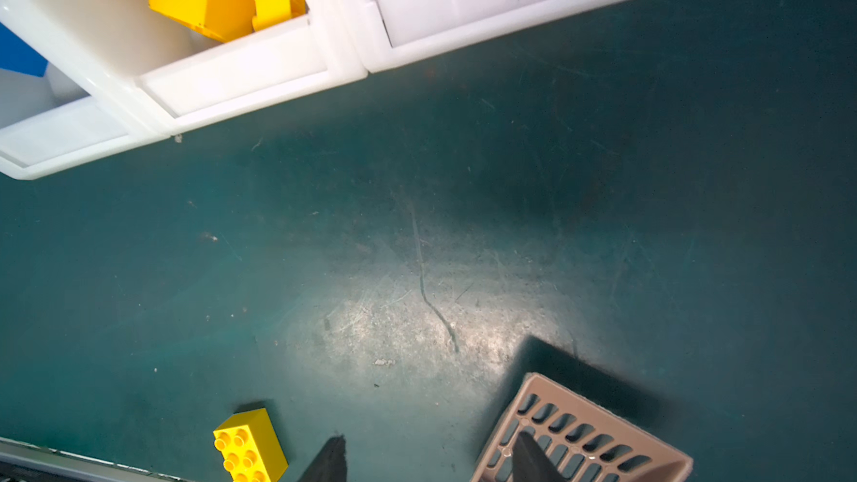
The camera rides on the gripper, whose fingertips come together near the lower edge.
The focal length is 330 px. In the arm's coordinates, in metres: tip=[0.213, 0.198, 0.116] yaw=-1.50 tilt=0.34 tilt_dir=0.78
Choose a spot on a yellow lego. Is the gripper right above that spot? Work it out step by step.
Yellow lego: pixel (247, 445)
Where the gripper would land: (458, 322)
Error right in the picture: about -0.143 m
Error up in the picture: about -0.090 m
Picture right, in the arm's axes = (cos(yaw), sin(yaw)) = (cos(-1.50), sin(-1.50)) = (0.071, -0.997)
Picture up, in the arm's axes = (-sin(yaw), cos(yaw)) = (0.997, 0.071)
Move = error right * picture right + error up * picture up = -0.143 * (0.071, -0.997) + (-0.090) * (0.997, 0.071) = (-0.100, 0.136) m
New position = tip + move = (0.213, 0.198) + (-0.100, 0.136) = (0.113, 0.334) m
Distance to move = sqrt((-0.100)^2 + 0.136^2) = 0.169 m
Lined up (within 0.02 m)? 0.169 >= 0.02, so no
